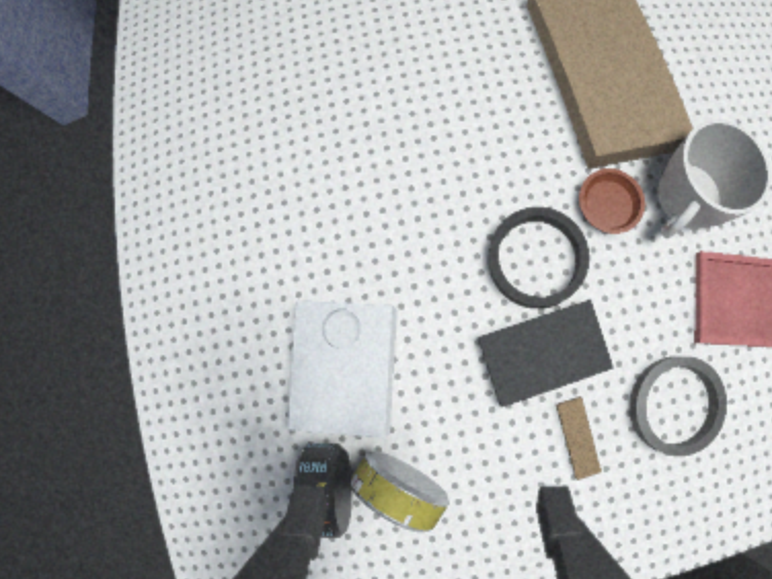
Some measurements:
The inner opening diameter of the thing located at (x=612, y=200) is 57 mm.
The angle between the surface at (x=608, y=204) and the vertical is 90°.
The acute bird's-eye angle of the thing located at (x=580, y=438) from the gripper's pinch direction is 74°.
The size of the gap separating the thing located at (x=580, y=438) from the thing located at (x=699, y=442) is 43 mm.
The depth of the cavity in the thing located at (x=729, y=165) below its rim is 90 mm.
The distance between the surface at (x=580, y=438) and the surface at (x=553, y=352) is 85 mm.
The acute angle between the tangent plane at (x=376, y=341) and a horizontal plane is 0°.
